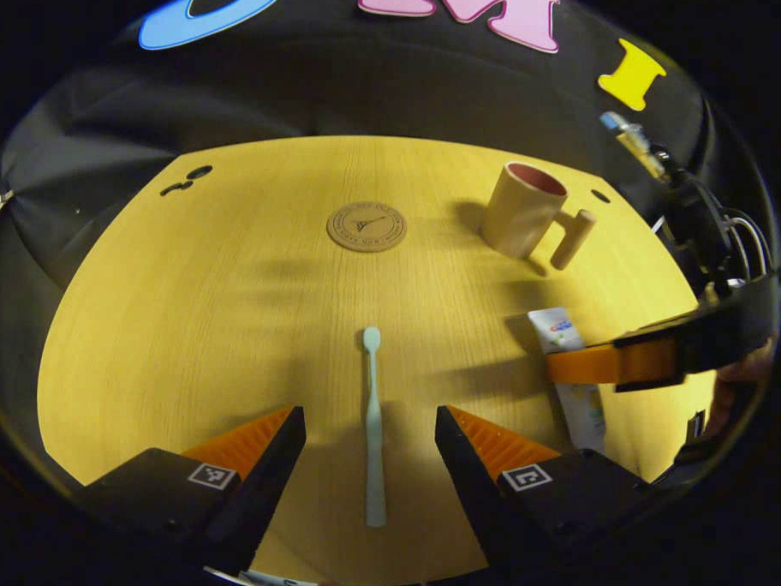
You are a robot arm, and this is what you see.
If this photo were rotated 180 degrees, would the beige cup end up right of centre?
no
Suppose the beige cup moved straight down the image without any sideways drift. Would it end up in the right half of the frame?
yes
